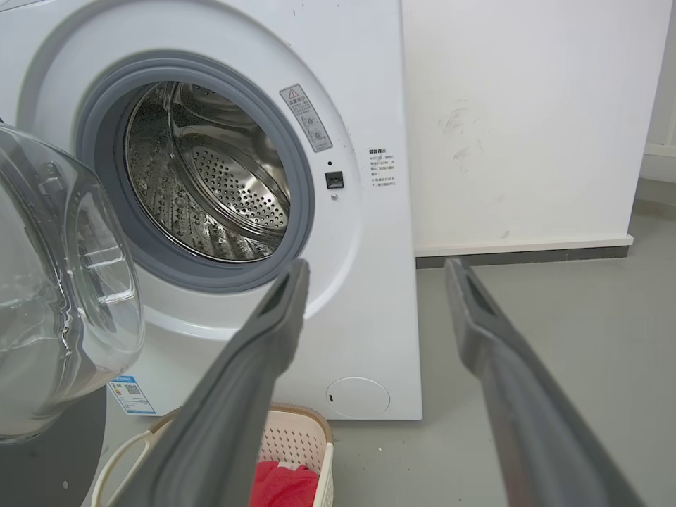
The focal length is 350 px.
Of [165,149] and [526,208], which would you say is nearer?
[165,149]

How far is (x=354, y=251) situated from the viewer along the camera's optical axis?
483 mm

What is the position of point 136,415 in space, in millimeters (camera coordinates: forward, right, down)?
(745, -413, 333)

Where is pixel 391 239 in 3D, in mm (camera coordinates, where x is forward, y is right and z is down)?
(460, 71, -19)

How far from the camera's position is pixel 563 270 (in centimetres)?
100.8

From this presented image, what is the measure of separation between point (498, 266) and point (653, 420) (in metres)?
0.589

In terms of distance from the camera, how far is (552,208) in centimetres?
97.9

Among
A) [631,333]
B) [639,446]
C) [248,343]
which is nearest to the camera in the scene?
[248,343]

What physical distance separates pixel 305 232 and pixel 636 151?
98.6cm

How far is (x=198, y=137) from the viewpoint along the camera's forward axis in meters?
0.820

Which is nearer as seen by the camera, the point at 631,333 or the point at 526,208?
the point at 631,333

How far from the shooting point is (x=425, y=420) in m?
0.660

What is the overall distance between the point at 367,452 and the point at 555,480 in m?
0.662

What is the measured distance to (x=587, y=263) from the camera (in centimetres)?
102.2

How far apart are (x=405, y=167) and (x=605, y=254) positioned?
0.982 m

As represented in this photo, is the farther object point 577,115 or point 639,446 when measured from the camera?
point 577,115

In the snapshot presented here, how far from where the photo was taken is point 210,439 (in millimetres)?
63

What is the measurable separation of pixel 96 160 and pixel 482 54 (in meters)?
0.863

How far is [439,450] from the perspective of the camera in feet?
1.979

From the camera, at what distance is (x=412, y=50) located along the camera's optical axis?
864 millimetres

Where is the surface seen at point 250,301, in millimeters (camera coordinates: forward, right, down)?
(562, -137, 75)

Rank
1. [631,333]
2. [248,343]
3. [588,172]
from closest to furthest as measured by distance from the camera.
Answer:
[248,343], [631,333], [588,172]

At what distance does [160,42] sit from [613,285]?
3.794 ft
